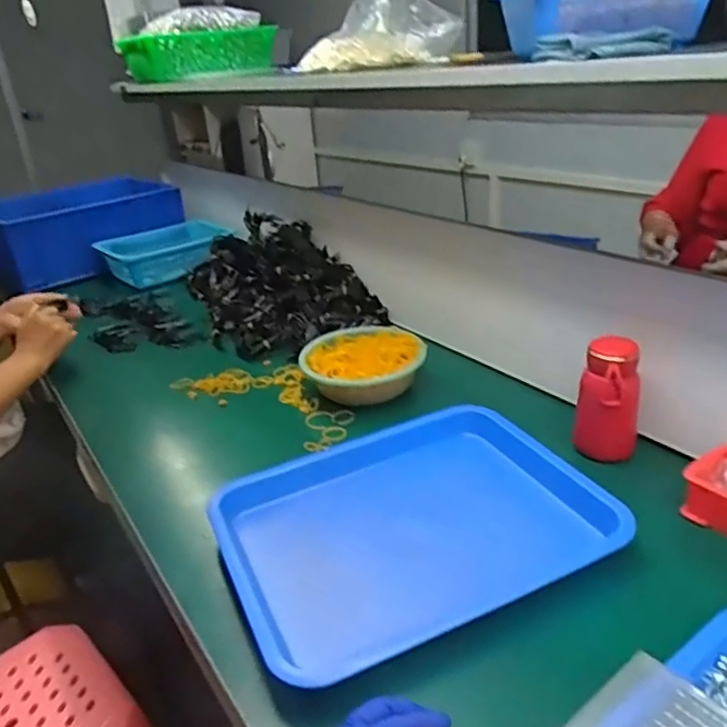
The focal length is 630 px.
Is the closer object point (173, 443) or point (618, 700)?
point (618, 700)

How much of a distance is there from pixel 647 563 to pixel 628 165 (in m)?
2.369

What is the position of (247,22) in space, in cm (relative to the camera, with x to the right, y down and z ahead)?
(-28.5, -83.8, 154.9)

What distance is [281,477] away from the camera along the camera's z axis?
773 mm

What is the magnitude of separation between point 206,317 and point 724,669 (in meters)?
1.041

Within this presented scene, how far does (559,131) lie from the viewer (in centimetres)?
268.2

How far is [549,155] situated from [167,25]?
180.3cm

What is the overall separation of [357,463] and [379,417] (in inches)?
4.22

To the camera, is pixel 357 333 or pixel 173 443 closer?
pixel 357 333

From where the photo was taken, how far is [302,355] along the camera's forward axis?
0.973 m

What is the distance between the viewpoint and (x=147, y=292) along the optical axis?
1533 millimetres

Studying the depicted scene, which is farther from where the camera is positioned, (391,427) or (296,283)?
(296,283)

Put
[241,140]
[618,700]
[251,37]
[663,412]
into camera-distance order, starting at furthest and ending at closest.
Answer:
1. [241,140]
2. [251,37]
3. [663,412]
4. [618,700]

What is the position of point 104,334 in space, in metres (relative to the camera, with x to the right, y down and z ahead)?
(-0.527, -0.059, 1.283)

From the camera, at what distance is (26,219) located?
5.408 ft

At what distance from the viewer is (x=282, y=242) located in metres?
1.337

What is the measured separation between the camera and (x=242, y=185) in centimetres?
199.0

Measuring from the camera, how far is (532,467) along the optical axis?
28.69 inches

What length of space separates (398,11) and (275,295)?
0.543 meters

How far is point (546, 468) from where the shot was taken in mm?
718

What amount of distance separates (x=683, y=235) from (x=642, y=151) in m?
1.401

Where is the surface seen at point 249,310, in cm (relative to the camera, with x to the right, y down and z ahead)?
(-22.6, -10.5, 125.1)

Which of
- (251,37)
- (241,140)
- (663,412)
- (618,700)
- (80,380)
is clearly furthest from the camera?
(241,140)
